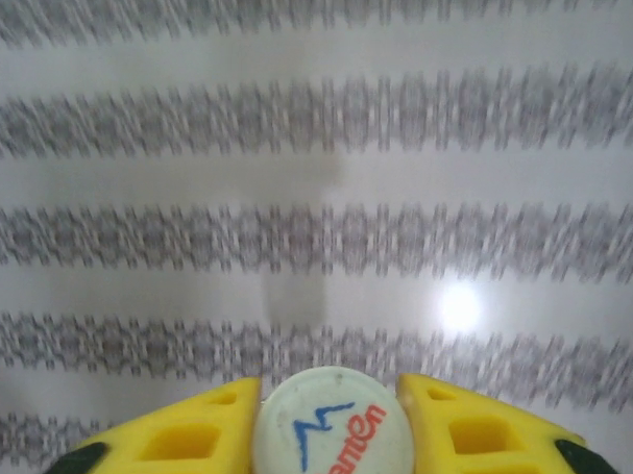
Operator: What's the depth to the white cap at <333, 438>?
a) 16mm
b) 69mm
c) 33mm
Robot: b)
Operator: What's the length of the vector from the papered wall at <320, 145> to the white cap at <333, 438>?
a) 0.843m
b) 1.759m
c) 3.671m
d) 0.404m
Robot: d)
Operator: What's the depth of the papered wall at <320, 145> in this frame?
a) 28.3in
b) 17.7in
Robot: b)
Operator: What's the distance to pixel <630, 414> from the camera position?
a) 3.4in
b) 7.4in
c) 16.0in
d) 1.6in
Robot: c)
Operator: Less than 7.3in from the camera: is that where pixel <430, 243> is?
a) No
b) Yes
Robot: a)
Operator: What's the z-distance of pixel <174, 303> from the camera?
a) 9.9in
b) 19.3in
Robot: b)
